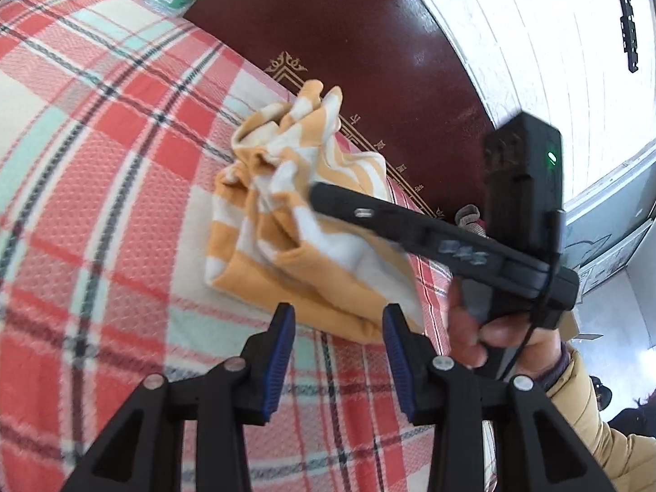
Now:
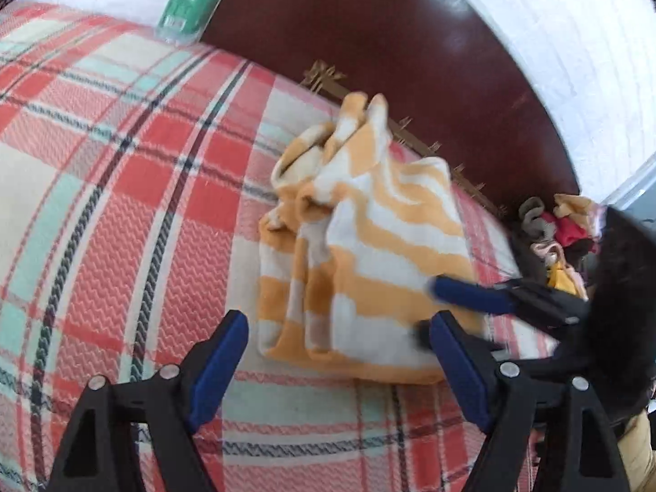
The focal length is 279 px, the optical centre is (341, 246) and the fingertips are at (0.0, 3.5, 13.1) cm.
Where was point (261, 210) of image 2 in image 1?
[218, 167]
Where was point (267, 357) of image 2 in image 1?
[211, 288]
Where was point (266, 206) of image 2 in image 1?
[222, 165]
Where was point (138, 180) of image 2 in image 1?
[116, 123]
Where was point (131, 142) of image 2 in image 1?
[114, 91]
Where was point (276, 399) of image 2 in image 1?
[215, 332]
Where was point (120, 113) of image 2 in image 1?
[108, 65]
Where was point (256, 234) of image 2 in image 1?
[212, 187]
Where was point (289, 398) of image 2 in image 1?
[228, 333]
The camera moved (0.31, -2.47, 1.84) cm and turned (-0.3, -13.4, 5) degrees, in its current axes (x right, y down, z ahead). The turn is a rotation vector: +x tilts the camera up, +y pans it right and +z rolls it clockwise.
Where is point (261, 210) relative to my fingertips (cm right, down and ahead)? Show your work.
Match in image 1: (218, 167)
Lens distortion: too large to triangulate
Depth by eye ≈ 16.3 cm
Right of the camera ≈ -4.8 cm
Down from the camera ≈ -2.2 cm
From the fingertips = (right, down, depth) - fingertips = (-4.8, -2.2, 16.3) - (0.0, 3.5, 13.1) = (-4.8, -5.7, 3.2) cm
Would closing now pinch that exact spot? no
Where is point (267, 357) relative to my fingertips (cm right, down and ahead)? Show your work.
Match in image 1: (211, 288)
Lens distortion: small
Corrected for the turn = (211, 288) rotated by (0.3, 13.4, -5) degrees = (287, 291)
Parallax in y = 291 - 357 = -66 px
Pixels from centre = 291 - 246 = 45 px
Depth = (focal length * move down - pixels from centre * move ahead) / parallax = (279 * (-2.47) - 45 * 1.84) / (-66) = (-689.13 - 82.8) / (-66) = -771.93 / (-66) = 11.7 cm
Right of the camera ≈ -3.4 cm
Down from the camera ≈ 5.0 cm
From the fingertips = (right, down, depth) - fingertips = (-3.4, 5.0, 11.7) - (0.0, 3.5, 13.1) = (-3.4, 1.5, -1.4) cm
Would closing now pinch that exact spot? maybe
